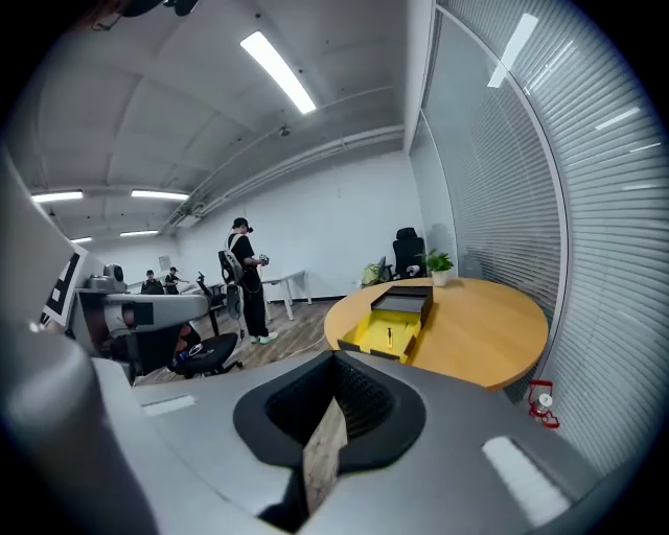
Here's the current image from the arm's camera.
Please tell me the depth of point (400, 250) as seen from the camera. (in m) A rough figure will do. Depth: 2.49 metres.
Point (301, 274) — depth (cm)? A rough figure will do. Maybe 309 centimetres.
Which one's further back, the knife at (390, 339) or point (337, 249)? Probably point (337, 249).
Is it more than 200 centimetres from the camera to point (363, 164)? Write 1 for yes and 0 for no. 1
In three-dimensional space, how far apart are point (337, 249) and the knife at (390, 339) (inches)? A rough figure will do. 103 inches or so.
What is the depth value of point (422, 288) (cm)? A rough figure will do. Its depth is about 66 centimetres.
